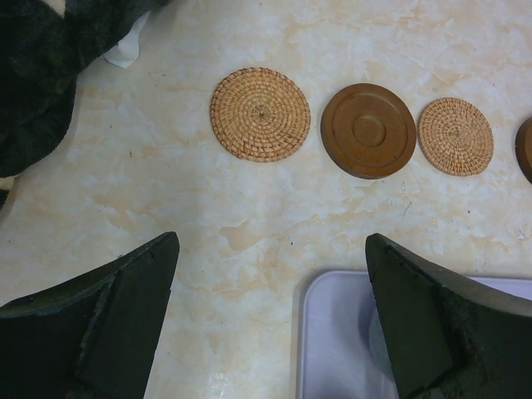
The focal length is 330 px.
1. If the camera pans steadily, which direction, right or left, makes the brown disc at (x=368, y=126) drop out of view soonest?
left
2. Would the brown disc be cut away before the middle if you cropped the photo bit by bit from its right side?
yes
